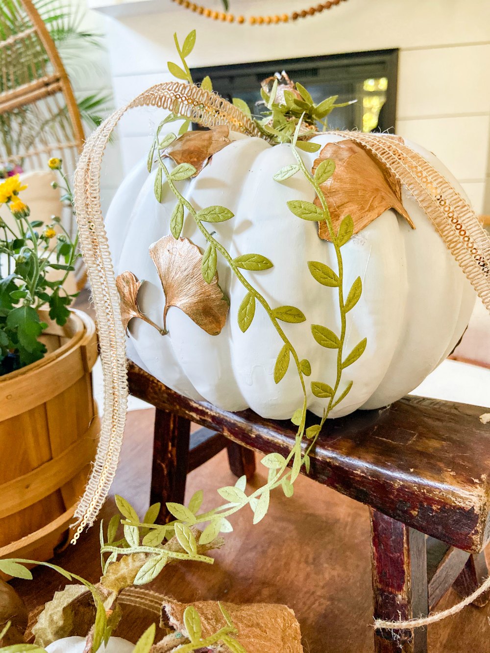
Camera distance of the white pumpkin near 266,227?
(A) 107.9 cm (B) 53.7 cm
(B)
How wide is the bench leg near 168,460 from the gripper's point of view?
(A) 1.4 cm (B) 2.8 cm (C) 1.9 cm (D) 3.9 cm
(D)
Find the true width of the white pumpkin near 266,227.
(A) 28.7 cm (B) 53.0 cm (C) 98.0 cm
(A)
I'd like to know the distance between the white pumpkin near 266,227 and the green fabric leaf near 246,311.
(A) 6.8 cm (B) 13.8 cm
(A)
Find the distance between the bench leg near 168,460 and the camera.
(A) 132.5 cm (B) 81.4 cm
(B)
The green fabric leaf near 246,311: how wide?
1.2 cm
